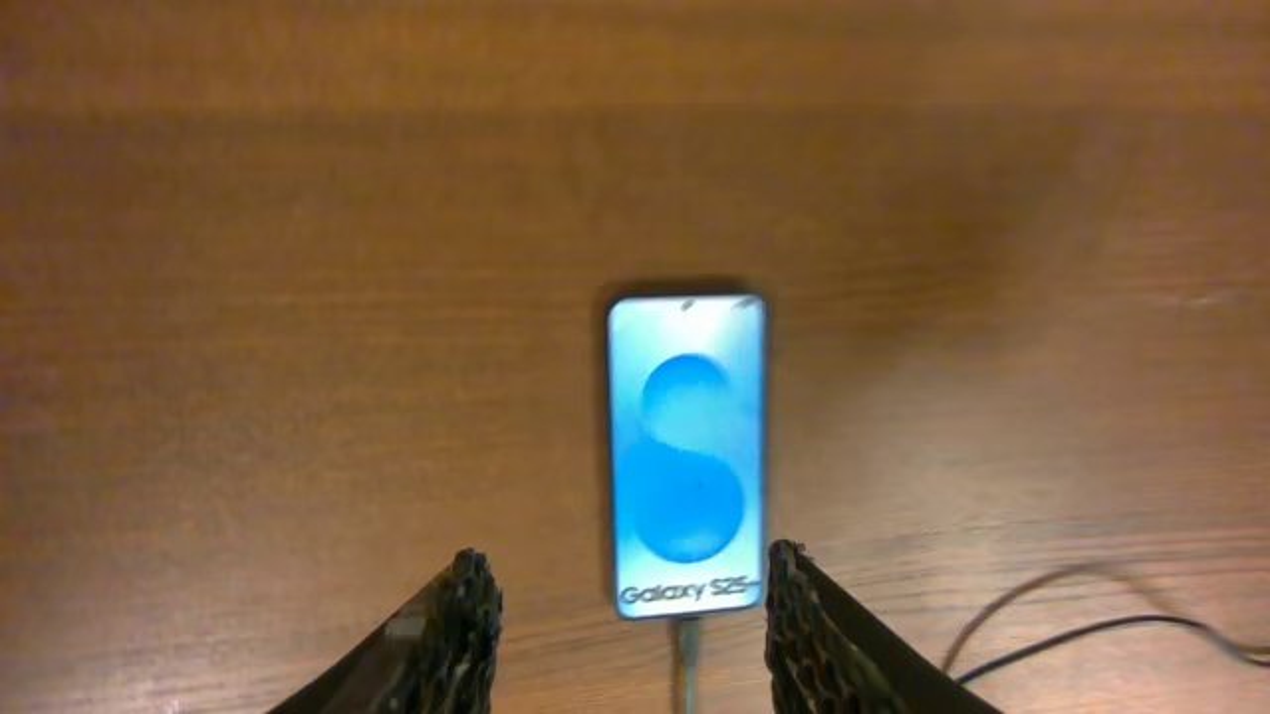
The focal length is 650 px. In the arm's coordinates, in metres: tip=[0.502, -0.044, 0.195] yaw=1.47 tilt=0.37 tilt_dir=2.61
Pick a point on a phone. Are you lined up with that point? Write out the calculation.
Phone: pixel (685, 338)
Spot straight below the gripper: (562, 374)
Error right in the picture ~ 0.056 m
Error up in the picture ~ 0.018 m
Picture right, in the arm's axes = (cos(yaw), sin(yaw)) = (cos(1.47), sin(1.47)) = (0.101, 0.995)
Picture up, in the arm's axes = (-sin(yaw), cos(yaw)) = (-0.995, 0.101)
Move = error right * picture right + error up * picture up = 0.056 * (0.101, 0.995) + 0.018 * (-0.995, 0.101) = (-0.012, 0.058) m
Goal = tip + move = (0.502, -0.044) + (-0.012, 0.058) = (0.490, 0.014) m
Distance to move = sqrt((-0.012)**2 + 0.058**2) = 0.059 m
Lined up (within 0.02 m)? 0.059 >= 0.02, so no
